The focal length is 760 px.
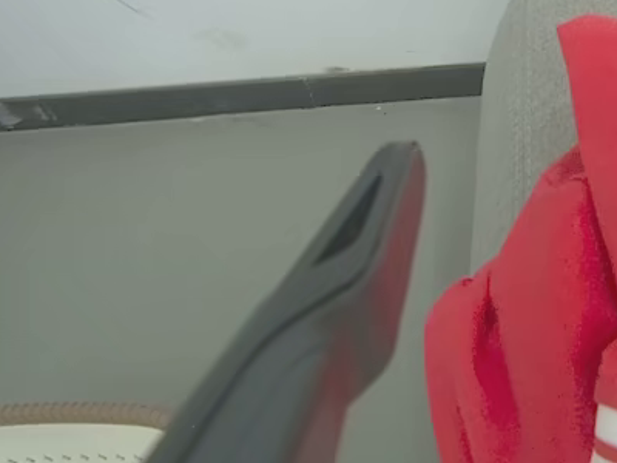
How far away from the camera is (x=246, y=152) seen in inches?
35.76

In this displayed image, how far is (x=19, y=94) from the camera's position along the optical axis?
997mm

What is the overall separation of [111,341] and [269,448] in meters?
0.748

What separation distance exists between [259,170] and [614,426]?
738 millimetres

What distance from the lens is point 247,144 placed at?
2.999 ft

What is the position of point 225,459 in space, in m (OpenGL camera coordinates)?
(-0.007, -0.020, -0.072)

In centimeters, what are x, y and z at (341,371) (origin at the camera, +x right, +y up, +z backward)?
(0.4, -1.5, -8.5)

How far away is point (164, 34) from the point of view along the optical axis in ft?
2.898

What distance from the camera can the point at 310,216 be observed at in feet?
2.694

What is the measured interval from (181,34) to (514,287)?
728mm

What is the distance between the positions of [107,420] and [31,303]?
33.0 cm

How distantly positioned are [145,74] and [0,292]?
270 millimetres

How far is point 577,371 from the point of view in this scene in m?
0.187

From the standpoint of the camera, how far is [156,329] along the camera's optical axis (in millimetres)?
791

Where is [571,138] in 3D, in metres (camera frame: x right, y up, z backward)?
(0.114, 0.041, -0.324)

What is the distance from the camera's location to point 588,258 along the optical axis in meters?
0.196

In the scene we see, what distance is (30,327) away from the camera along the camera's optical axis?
0.838 meters
